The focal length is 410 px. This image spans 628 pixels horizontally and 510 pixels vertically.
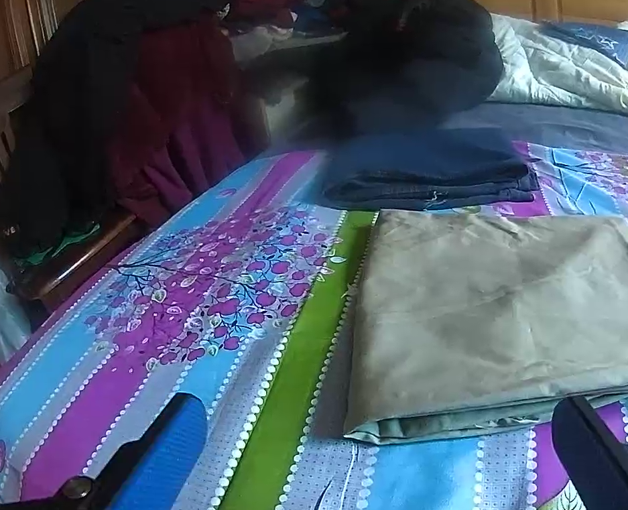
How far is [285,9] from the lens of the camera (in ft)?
4.343

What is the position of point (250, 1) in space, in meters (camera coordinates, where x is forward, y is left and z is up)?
(1.196, 0.244, 0.860)

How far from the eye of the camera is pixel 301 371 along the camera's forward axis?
343 mm

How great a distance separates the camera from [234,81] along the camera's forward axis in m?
1.196

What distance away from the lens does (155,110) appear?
3.178ft

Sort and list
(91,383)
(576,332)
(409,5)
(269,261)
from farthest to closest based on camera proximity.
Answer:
1. (409,5)
2. (269,261)
3. (91,383)
4. (576,332)

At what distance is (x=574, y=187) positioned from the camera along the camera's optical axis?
537 millimetres

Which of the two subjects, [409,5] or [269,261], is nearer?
[269,261]

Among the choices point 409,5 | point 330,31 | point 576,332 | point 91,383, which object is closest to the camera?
point 576,332

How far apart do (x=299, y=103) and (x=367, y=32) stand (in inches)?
13.02

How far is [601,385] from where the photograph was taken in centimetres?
21.6

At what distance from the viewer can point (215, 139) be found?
118.2 cm

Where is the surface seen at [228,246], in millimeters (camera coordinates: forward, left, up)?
(570, 121, 12)

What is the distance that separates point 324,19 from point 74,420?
61.28 inches

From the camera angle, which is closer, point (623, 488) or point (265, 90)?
point (623, 488)

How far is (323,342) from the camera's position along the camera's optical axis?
1.207 ft

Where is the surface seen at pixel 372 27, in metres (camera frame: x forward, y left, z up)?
(1.147, -0.161, 0.725)

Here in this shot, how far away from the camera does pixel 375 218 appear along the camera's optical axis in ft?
1.819

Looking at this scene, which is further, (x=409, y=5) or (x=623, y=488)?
(x=409, y=5)

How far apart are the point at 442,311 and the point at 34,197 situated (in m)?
1.068

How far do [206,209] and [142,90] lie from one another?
465mm

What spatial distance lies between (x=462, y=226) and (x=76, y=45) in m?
1.001

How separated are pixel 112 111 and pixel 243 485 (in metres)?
0.912
